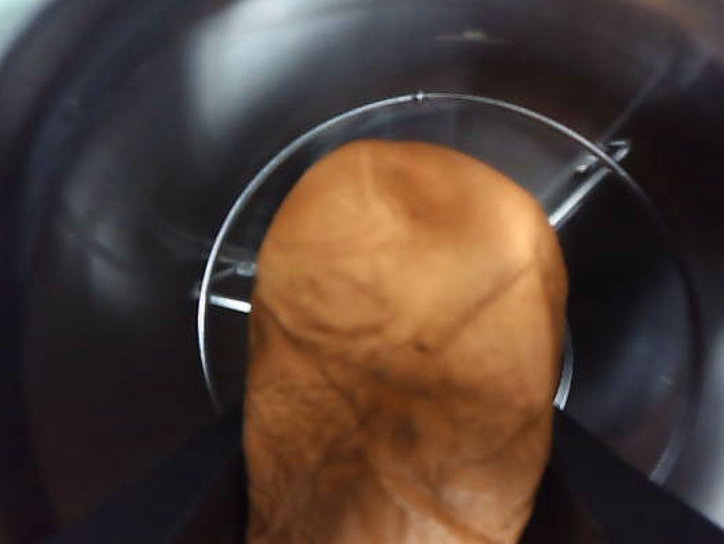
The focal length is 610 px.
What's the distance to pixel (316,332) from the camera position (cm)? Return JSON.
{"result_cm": 8.3}
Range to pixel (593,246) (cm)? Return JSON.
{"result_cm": 13.3}
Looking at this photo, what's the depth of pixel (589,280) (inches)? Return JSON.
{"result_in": 5.2}
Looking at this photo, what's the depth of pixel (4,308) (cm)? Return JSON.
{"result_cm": 12.2}
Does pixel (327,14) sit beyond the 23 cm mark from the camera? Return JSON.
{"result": false}
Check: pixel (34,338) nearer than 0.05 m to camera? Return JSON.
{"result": false}
